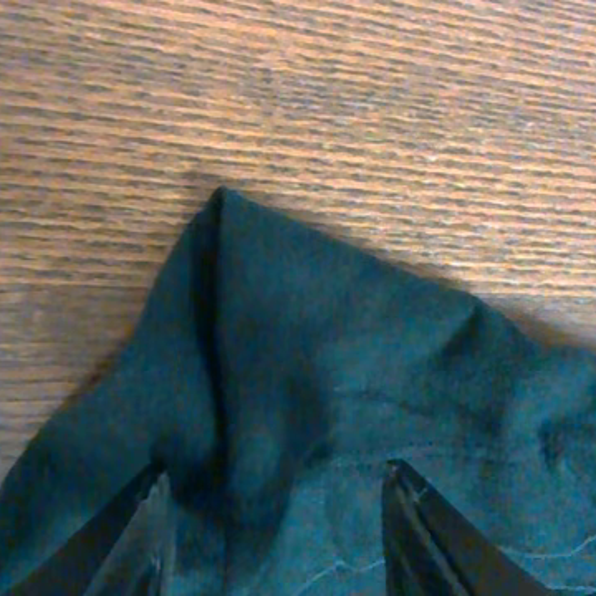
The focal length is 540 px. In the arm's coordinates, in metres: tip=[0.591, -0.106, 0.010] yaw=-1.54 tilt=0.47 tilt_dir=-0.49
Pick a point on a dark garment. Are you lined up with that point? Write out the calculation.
Dark garment: at (310, 366)
Spot straight below the gripper: (266, 473)
Offset right in the picture ≈ 0.009 m
Offset up in the picture ≈ 0.020 m
Picture right, in the arm's axes = (cos(yaw), sin(yaw)) = (cos(-1.54), sin(-1.54)) = (0.031, -1.000)
Picture up, in the arm's axes = (-sin(yaw), cos(yaw)) = (1.000, 0.031)
Move = offset right × picture right + offset up × picture up = 0.009 × (0.031, -1.000) + 0.020 × (1.000, 0.031) = (0.020, -0.008) m
Goal = tip + move = (0.591, -0.106) + (0.020, -0.008) = (0.611, -0.114) m
Distance to move = √(0.020² + (-0.008)²) = 0.022 m
Lined up (within 0.02 m)? 0.022 ≥ 0.02, so no
